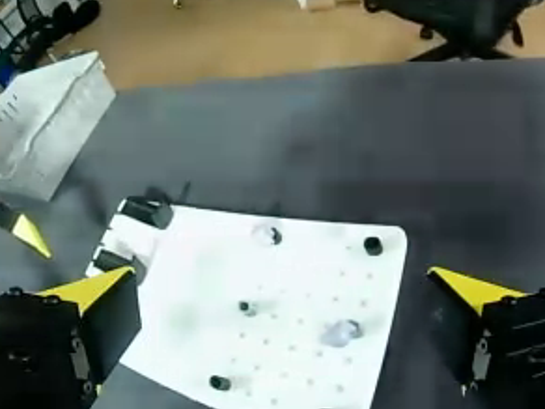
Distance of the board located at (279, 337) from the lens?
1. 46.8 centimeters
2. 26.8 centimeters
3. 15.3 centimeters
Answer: 2.
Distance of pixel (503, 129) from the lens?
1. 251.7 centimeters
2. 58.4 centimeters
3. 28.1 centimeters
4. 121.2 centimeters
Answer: 3.
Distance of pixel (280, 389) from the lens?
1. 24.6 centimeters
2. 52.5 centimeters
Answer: 1.
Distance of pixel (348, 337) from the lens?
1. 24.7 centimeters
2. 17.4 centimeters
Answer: 1.
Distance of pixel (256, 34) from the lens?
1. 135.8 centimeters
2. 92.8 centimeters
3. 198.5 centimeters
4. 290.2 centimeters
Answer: 3.
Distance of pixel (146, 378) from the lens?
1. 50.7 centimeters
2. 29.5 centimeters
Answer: 2.
